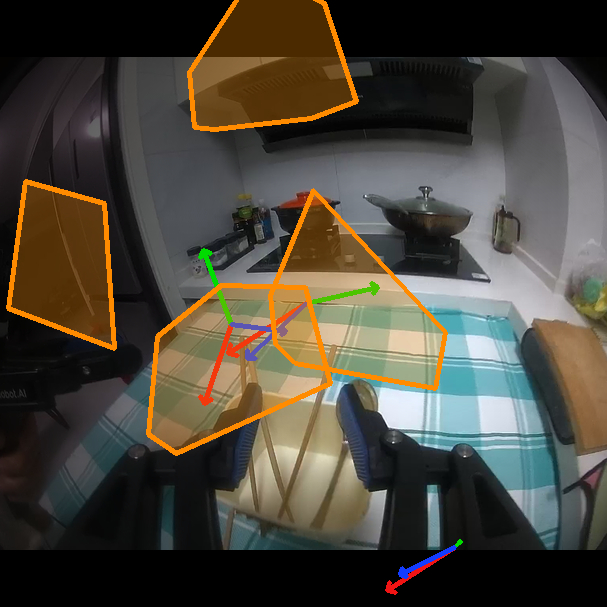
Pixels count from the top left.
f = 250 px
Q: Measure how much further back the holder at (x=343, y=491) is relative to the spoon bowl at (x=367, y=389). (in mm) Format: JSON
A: {"result_mm": 32}
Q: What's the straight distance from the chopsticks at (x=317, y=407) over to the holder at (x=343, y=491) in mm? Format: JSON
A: {"result_mm": 128}
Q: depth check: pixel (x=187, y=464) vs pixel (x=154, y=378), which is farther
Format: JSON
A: {"result": "pixel (x=154, y=378)"}
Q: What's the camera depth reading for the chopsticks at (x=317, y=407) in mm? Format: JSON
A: {"result_mm": 233}
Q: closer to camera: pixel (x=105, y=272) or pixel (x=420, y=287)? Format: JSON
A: {"result": "pixel (x=420, y=287)"}
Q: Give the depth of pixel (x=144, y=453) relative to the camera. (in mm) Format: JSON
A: {"result_mm": 60}
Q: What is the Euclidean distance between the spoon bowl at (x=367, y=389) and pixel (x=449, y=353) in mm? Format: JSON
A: {"result_mm": 319}
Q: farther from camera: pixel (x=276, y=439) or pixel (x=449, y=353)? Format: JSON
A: {"result": "pixel (x=449, y=353)"}
